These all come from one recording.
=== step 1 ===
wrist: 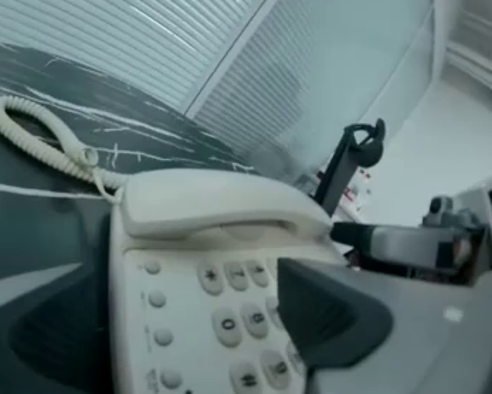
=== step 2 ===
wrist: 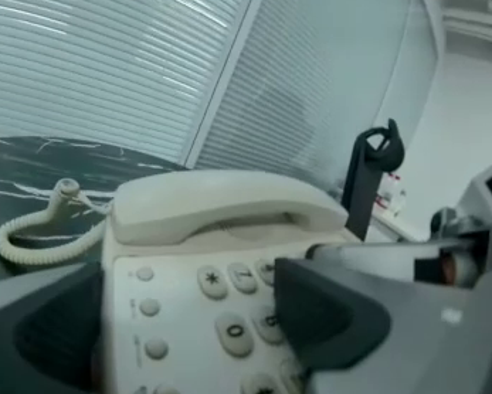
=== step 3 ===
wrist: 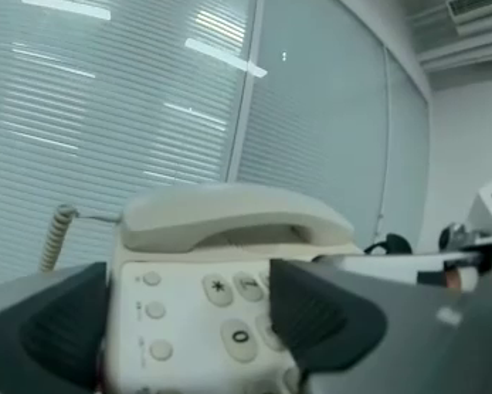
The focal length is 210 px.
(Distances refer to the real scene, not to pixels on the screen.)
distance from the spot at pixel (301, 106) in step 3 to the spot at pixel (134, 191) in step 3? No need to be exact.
0.75 m
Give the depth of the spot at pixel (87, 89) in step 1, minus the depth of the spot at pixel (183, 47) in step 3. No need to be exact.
-0.33 m
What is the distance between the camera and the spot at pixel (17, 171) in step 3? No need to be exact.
0.37 m
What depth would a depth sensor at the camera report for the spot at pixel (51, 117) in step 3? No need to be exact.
0.40 m
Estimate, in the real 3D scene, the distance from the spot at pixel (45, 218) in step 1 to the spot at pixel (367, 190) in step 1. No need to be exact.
1.54 m
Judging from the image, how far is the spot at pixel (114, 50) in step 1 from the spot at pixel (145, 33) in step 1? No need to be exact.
0.09 m
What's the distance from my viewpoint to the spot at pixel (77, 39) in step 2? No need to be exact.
0.31 m
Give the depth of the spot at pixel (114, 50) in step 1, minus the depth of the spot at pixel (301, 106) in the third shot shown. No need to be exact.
-0.51 m
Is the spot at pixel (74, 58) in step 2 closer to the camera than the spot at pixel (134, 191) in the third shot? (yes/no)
Yes
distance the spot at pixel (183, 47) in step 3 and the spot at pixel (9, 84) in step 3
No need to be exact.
0.57 m
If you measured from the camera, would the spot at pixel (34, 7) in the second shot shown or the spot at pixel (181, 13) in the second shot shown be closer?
The spot at pixel (34, 7) in the second shot shown
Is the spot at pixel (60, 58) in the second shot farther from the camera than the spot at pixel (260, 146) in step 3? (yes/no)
No
